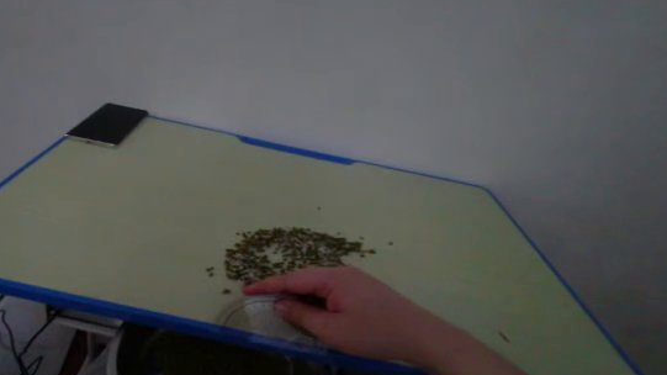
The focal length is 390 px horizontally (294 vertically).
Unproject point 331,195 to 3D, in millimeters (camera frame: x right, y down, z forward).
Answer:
(-5, 14, 539)

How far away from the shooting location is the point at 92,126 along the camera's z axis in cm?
48.5

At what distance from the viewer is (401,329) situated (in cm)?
26.5

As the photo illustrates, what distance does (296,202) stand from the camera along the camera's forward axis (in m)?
0.500

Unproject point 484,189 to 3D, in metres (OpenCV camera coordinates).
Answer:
(0.213, 0.009, 0.703)

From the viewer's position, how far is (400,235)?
20.03 inches

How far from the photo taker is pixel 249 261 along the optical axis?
36.4cm

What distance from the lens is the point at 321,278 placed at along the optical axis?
0.282 metres

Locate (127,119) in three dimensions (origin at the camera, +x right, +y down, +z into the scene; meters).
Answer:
(-0.297, -0.137, 0.536)

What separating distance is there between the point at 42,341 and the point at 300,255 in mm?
563

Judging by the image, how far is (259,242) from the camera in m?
0.395

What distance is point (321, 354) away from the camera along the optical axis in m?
0.306

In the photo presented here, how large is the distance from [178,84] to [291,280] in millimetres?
470

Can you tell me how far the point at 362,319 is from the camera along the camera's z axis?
0.864ft
